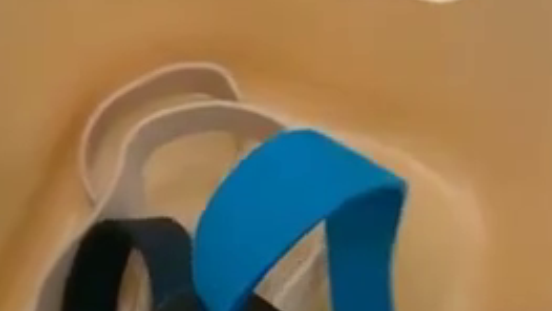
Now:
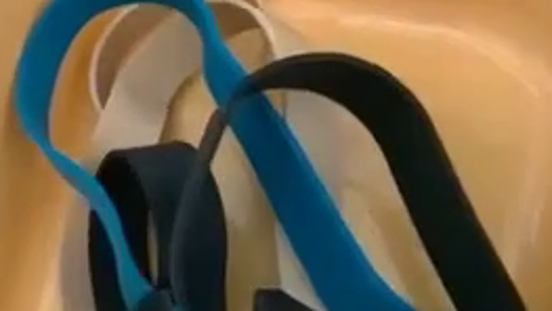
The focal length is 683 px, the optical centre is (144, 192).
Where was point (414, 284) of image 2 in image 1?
out of view
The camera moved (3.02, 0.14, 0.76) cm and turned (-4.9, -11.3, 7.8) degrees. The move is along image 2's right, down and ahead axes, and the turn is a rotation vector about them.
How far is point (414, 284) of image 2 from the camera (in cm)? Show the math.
Match in image 1: out of view, so can't triangulate
Depth ≈ 15.1 cm
